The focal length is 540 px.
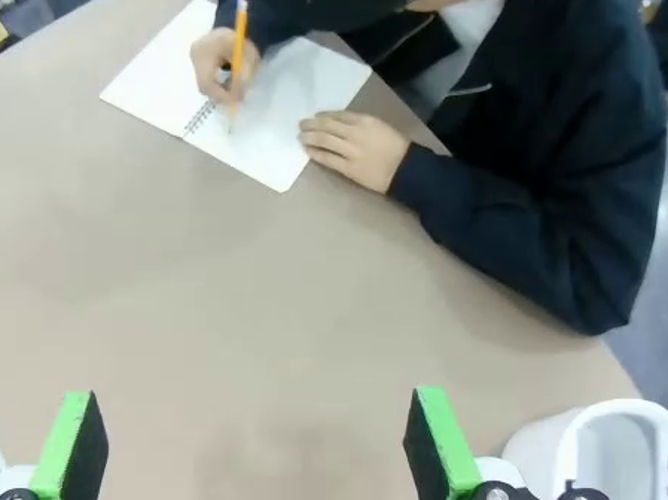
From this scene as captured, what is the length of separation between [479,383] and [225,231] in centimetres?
30.2

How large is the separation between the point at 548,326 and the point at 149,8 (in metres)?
0.663

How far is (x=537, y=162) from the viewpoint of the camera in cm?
54.4

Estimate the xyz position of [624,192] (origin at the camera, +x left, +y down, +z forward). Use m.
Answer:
(-0.274, -0.056, 0.458)

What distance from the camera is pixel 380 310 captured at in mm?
534

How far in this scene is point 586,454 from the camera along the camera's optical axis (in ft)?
1.583

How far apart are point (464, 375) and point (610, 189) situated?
9.03 inches

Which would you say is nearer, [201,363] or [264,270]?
[201,363]

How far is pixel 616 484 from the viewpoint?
448mm

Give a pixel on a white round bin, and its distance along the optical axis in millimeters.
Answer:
(631,478), 424 millimeters

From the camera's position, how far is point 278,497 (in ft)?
1.506

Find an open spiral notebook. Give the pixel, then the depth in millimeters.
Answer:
[170, 91], 627 millimeters

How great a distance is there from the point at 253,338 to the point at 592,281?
33.7 centimetres

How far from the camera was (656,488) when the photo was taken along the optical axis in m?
0.369

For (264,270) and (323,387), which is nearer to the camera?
(323,387)

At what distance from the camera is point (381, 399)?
50.0 centimetres

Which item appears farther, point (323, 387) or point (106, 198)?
point (106, 198)

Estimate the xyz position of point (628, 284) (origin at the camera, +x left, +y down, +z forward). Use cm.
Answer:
(-29.1, 3.1, 47.8)

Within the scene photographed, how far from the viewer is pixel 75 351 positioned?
499mm
